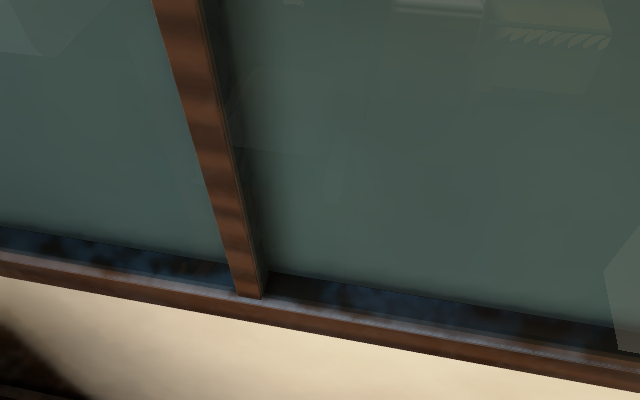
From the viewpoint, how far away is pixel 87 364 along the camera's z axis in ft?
3.588

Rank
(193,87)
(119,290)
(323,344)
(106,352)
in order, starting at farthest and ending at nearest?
1. (106,352)
2. (323,344)
3. (119,290)
4. (193,87)

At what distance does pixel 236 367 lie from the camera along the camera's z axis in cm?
91.4

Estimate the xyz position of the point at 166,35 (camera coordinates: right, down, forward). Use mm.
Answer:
(-102, -109, 324)

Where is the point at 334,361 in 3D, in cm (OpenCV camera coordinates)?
(2.4, 26.4, 80.0)

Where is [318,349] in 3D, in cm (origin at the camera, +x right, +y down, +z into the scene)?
(-0.2, 23.7, 77.6)

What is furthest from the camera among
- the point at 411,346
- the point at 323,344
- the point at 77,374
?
the point at 77,374

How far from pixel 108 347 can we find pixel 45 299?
183mm

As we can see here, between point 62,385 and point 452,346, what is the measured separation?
3.749 ft

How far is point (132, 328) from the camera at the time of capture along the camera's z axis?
0.871 meters

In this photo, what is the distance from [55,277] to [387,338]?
432 millimetres

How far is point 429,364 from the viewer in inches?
28.95

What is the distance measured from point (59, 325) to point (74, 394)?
1.693ft

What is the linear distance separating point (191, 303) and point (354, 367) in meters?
0.322

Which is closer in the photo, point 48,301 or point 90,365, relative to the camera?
point 48,301

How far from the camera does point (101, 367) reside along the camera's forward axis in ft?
3.573

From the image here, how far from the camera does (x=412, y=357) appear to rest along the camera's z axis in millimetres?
729

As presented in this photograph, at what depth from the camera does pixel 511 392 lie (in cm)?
75.2

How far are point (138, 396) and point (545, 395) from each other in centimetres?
94.0

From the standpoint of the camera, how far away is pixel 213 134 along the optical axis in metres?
0.386

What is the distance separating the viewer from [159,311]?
0.790 metres

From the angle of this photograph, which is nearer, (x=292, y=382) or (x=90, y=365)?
(x=292, y=382)

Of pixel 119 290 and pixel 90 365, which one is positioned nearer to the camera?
pixel 119 290
